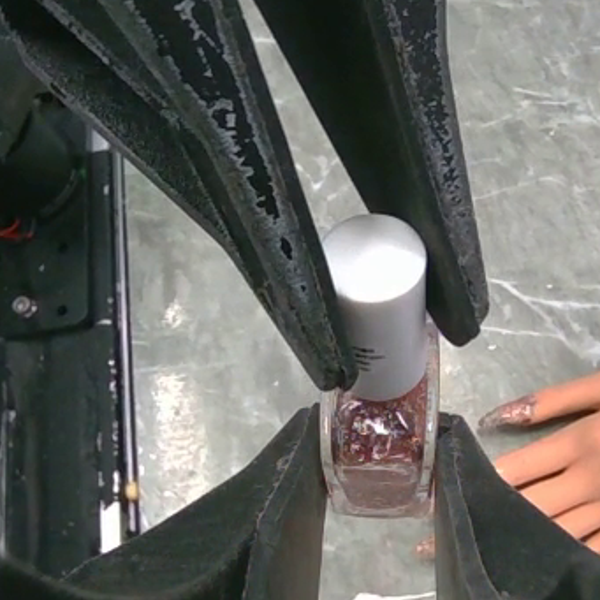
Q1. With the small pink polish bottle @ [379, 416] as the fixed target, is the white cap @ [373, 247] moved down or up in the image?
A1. down

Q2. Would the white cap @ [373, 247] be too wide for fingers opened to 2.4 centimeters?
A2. no

